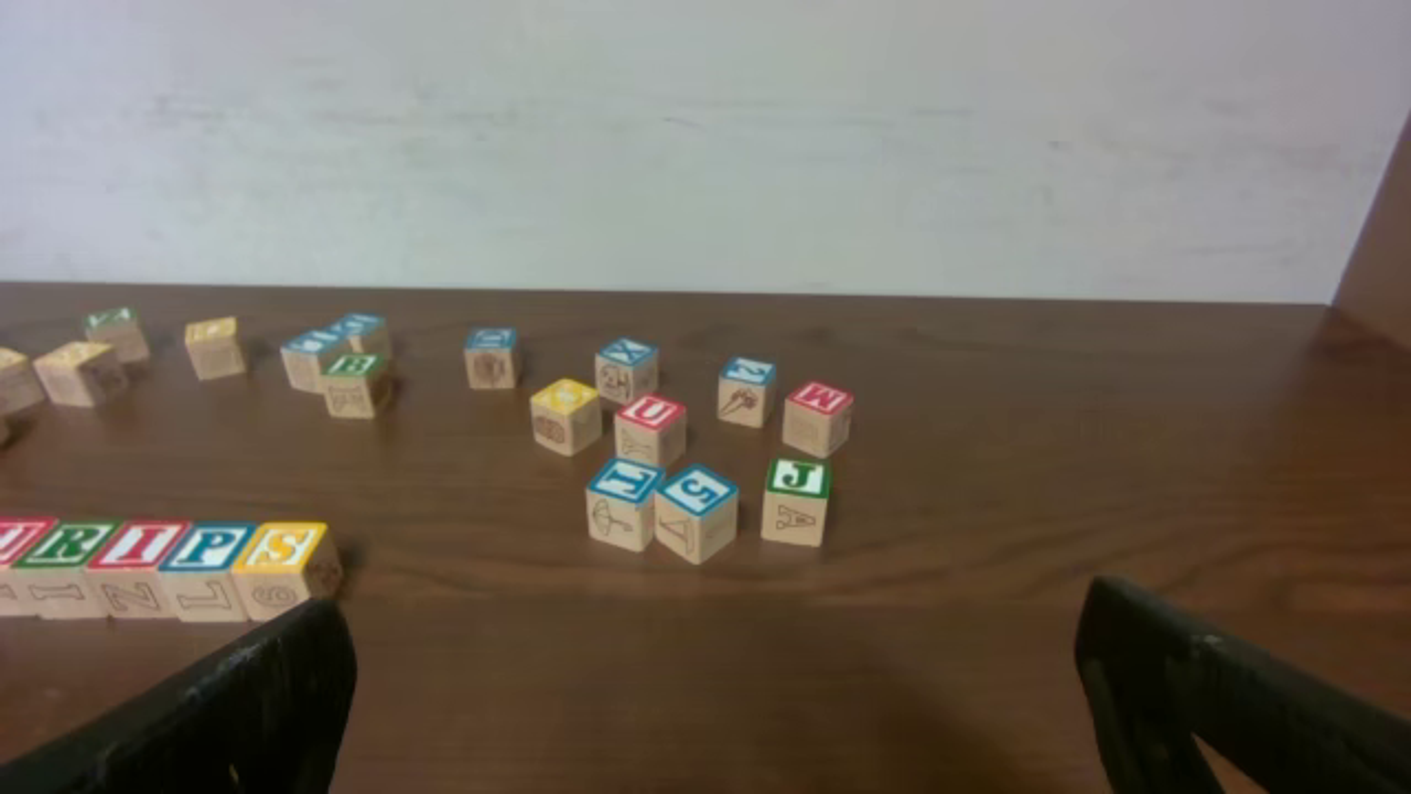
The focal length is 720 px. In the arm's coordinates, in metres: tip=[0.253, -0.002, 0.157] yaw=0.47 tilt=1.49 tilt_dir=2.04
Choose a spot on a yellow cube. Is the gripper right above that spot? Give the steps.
Yellow cube: pixel (289, 559)
Where the gripper would land: below the image
Offset right in the image ≈ -0.171 m
Offset up in the image ≈ 0.160 m
Image right, in the arm's axes = (cos(yaw), sin(yaw)) = (cos(0.47), sin(0.47)) = (0.892, 0.453)
Image up, in the arm's axes = (-sin(yaw), cos(yaw)) = (-0.453, 0.892)
Move = offset right × image right + offset up × image up = -0.171 × (0.892, 0.453) + 0.160 × (-0.453, 0.892) = (-0.225, 0.065) m
Target = tip + move = (0.253, -0.002) + (-0.225, 0.065) = (0.028, 0.063) m
Length of the move = √((-0.225)² + 0.065²) = 0.234 m
Lined up (within 0.02 m)? 0.234 ≥ 0.02, so no
